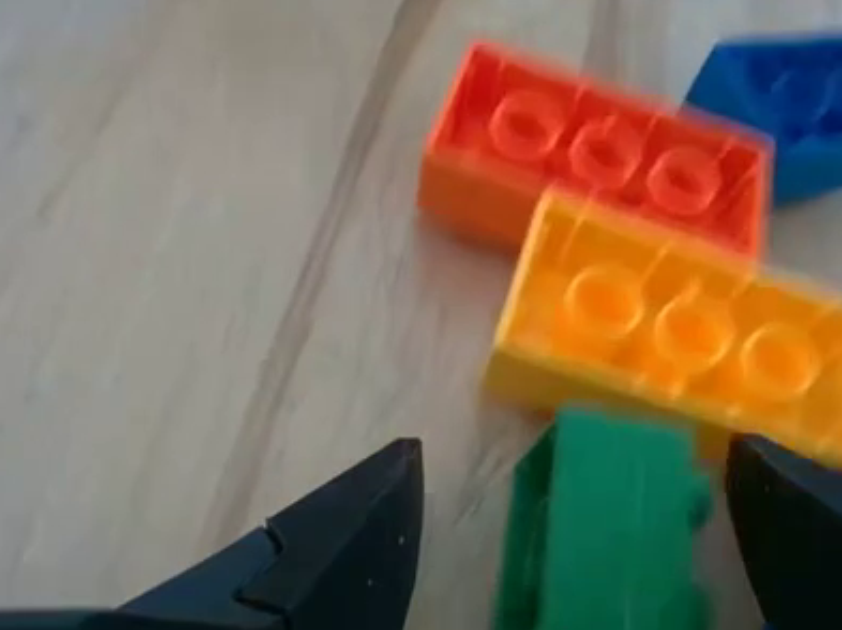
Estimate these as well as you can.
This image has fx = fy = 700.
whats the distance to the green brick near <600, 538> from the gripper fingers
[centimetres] 2.3 centimetres
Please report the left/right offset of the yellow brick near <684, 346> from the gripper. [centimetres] right 1.9 centimetres
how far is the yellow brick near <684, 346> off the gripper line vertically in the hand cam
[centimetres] up 1.5 centimetres
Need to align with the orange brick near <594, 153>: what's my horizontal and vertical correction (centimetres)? right 0.6 centimetres; up 4.3 centimetres
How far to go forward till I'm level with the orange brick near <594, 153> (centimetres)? 4.0 centimetres
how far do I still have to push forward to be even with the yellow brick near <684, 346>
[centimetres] 1.1 centimetres
